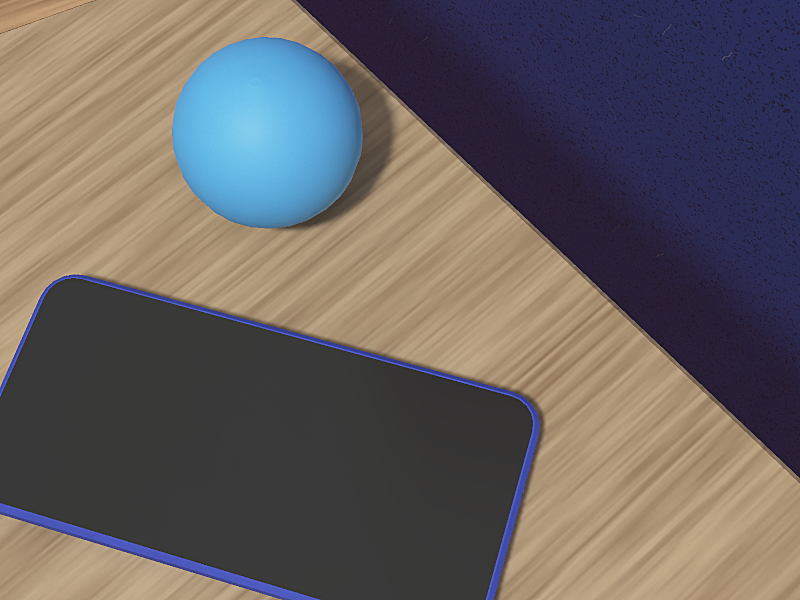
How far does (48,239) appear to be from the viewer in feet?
1.383

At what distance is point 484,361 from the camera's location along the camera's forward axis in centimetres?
40.0

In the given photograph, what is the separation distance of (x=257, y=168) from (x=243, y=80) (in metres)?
0.025

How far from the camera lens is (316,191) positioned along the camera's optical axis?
0.387 m

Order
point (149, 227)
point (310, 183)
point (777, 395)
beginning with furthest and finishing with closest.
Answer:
point (777, 395) > point (149, 227) > point (310, 183)

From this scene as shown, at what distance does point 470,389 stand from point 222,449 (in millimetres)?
73

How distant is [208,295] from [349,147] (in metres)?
0.066

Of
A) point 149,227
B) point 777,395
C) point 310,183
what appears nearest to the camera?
point 310,183

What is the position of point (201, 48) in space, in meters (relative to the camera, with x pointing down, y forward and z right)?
(-0.084, 0.448, -0.066)

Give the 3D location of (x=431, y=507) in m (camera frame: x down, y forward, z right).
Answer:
(0.058, 0.375, 0.009)

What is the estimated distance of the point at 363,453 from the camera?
382 mm

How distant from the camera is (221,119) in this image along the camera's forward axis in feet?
1.230

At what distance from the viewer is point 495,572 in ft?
1.204

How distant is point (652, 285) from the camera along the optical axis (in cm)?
100.7

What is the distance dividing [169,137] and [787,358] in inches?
23.22

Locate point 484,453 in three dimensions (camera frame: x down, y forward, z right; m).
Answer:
(0.044, 0.380, 0.024)

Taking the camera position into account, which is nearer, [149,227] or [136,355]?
[136,355]

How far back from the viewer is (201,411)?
1.274 feet

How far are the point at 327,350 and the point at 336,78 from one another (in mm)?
79

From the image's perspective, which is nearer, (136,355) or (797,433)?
(136,355)

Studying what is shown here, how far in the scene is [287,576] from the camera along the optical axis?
368mm

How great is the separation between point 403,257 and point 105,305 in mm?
92

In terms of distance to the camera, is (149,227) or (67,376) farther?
(149,227)
